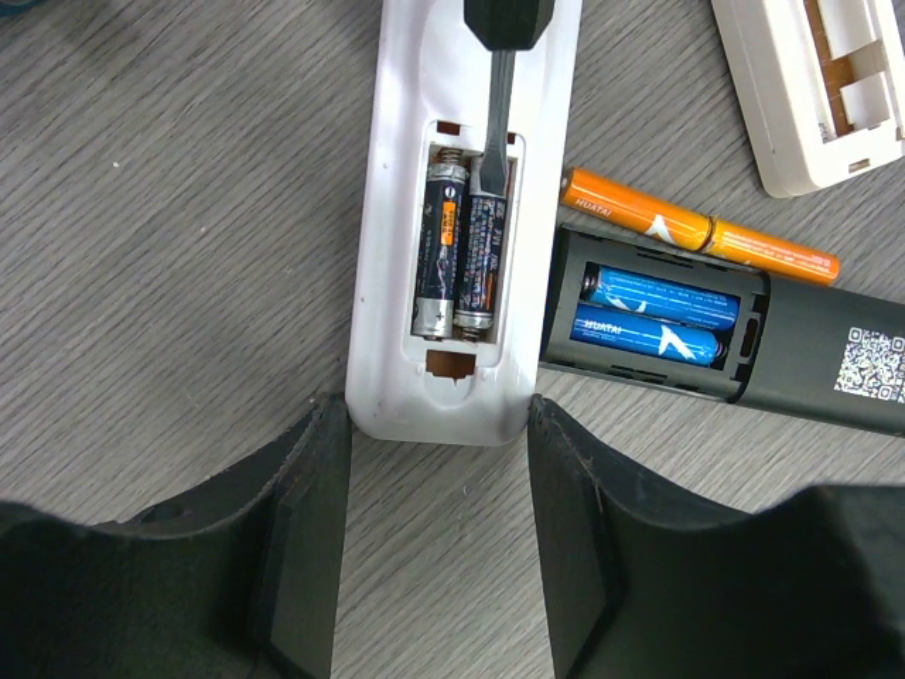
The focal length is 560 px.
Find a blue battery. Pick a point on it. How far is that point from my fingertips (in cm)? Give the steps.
Where the fingertips would meet: at (441, 410), depth ≈ 14.9 cm
Blue battery: at (601, 326), depth ≈ 15.0 cm
Ahead = object depth - fingertip depth = 15.0 - 14.9 = 0.1 cm
Right of the fingertips ≈ 4.3 cm
Down from the fingertips ≈ -2.3 cm
Distance = √(ahead² + right² + down²) = √(0.1² + 4.3² + (-2.3)²) = 4.9 cm
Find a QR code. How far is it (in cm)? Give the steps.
Position in the image: (871, 371)
Edge pixels: (868, 397), (881, 333)
Size in the image = √((881 - 868)² + (397 - 333)²) = 65 px
True size ≈ 1.9 cm
Depth = focal length · true size / size in the image = 560 · 1.9 / 65 = 16.4 cm
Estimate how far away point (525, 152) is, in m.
0.135
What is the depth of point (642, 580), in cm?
6.1
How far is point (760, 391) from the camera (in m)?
0.157
